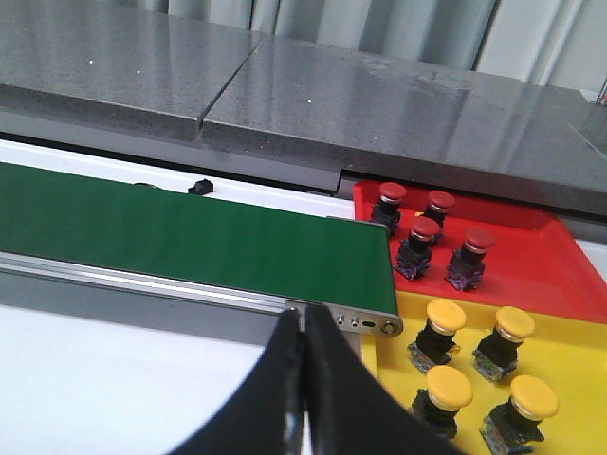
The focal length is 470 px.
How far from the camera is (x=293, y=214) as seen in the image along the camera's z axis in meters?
0.564

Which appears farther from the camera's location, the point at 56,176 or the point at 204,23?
the point at 204,23

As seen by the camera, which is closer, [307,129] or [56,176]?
[56,176]

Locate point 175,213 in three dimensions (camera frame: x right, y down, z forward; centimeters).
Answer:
(-14.1, -0.3, 52.8)

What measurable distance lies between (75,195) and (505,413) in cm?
48.6

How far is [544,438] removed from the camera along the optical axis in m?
0.440

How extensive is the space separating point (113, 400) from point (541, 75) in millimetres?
1267

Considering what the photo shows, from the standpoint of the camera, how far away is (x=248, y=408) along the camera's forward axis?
0.072 metres

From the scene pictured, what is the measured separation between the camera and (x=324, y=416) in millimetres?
71

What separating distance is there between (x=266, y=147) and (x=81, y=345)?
378 millimetres

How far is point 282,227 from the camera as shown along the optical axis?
538mm

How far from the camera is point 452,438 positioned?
16.91 inches

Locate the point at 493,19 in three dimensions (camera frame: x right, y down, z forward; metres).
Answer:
(0.491, -0.501, 1.198)

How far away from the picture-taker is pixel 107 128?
2.338ft

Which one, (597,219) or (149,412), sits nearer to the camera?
(149,412)

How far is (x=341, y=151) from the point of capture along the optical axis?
69.7 centimetres

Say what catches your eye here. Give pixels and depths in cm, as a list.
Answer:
- red tray (532,257): 68.9 cm
- green belt (190,237): 49.7 cm
- yellow tray (578,350): 54.1 cm

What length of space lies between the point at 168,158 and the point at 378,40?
31.43 inches
